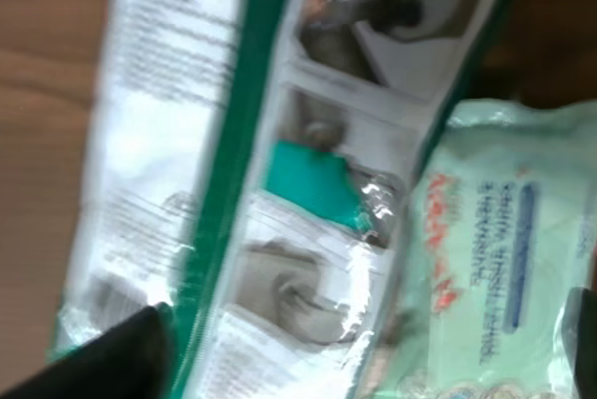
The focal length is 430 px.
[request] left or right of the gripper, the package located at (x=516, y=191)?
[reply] right
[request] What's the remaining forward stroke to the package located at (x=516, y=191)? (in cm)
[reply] 4.3 cm
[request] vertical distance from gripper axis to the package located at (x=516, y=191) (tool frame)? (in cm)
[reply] up: 1.4 cm
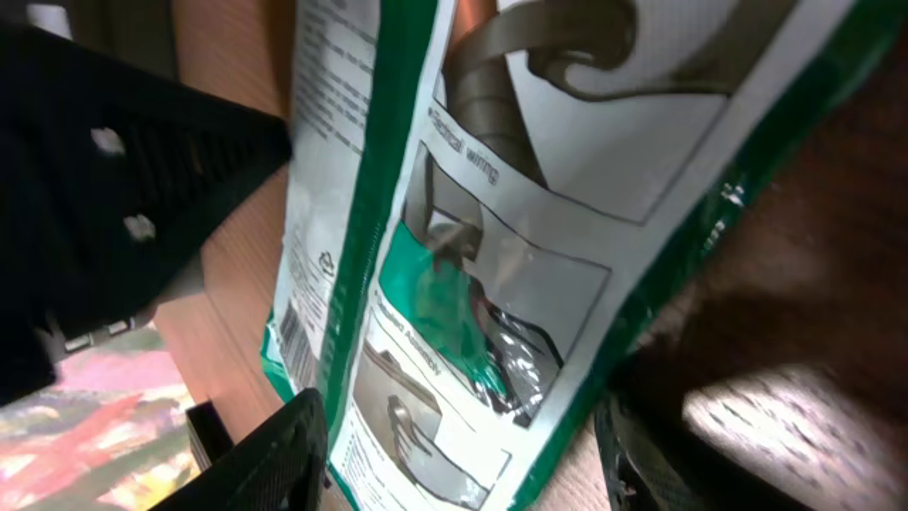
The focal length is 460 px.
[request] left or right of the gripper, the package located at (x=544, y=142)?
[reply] right
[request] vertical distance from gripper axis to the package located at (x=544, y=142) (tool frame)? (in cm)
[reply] up: 5.7 cm
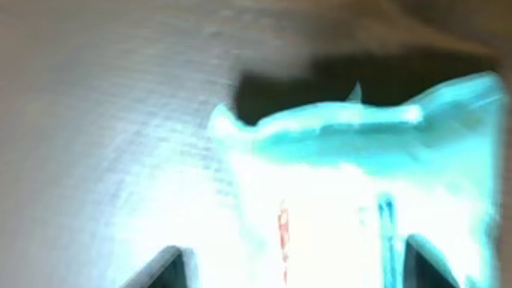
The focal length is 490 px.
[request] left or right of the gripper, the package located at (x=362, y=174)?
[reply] right
